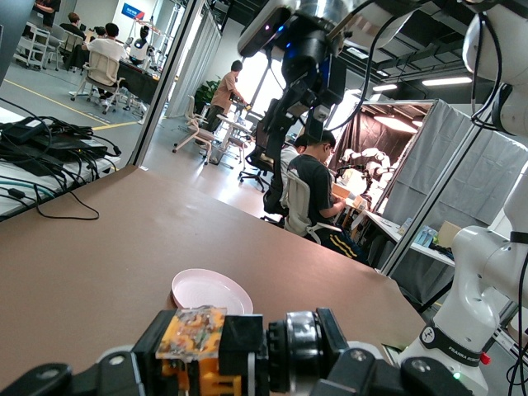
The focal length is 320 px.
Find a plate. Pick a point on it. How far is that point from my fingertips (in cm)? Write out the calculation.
Where the fingertips would meet: pixel (246, 322), depth ≈ 16.4 cm
Plate: pixel (196, 288), depth ≈ 72.4 cm
Forward = object depth - fingertip depth = 72.4 - 16.4 = 56.0 cm
Right of the fingertips ≈ -14.8 cm
Down from the fingertips ≈ 13.4 cm
Distance = √(forward² + right² + down²) = √(56.0² + (-14.8)² + 13.4²) = 59.5 cm
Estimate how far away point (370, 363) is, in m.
0.11
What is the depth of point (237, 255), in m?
0.99
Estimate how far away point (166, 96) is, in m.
1.23
